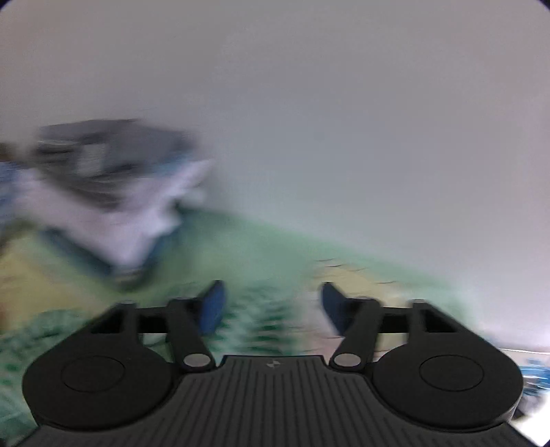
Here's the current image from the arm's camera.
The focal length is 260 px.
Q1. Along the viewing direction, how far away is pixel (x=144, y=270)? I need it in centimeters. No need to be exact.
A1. Around 29 cm

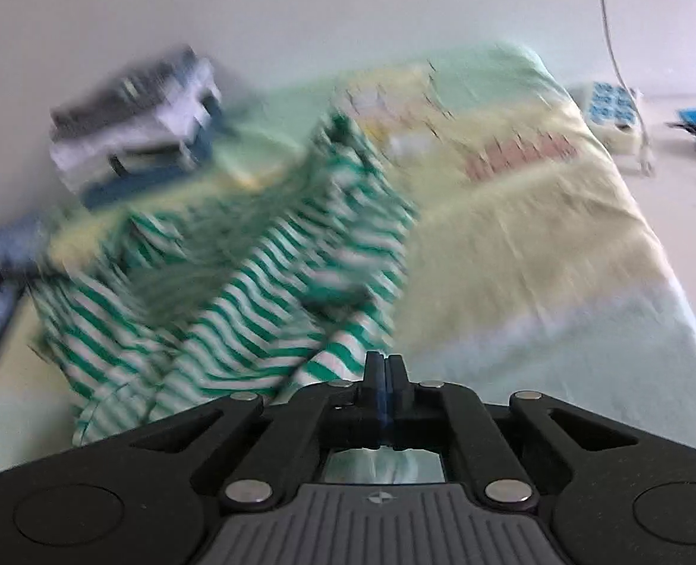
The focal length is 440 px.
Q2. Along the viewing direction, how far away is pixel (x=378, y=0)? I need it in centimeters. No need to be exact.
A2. Around 56 cm

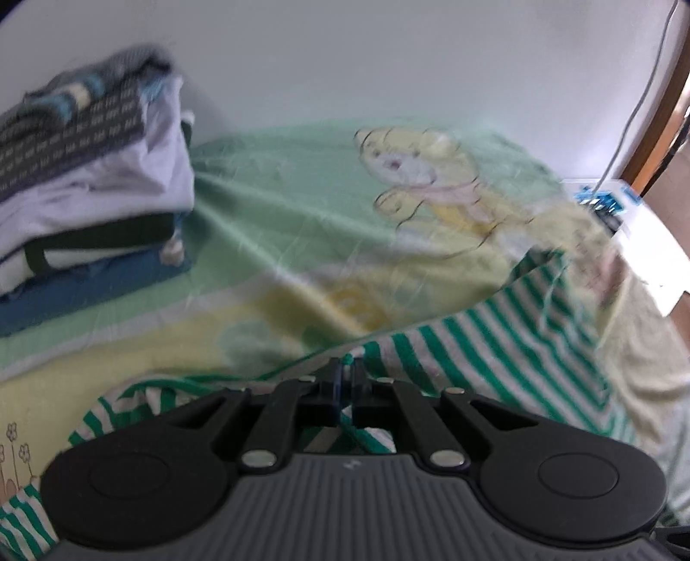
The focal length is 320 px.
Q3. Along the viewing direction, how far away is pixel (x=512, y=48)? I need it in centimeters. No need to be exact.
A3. Around 36 cm

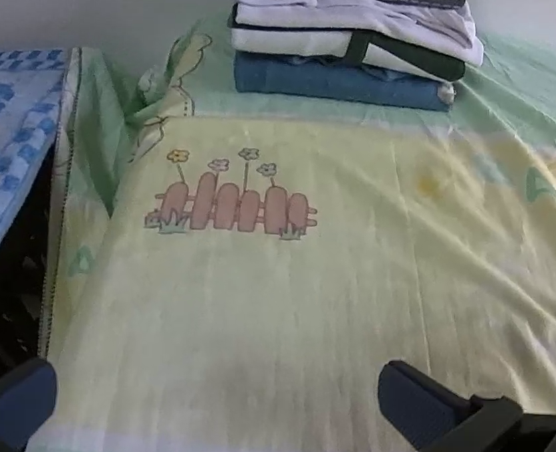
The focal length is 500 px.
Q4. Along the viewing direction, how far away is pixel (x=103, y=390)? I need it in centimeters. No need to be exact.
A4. Around 29 cm

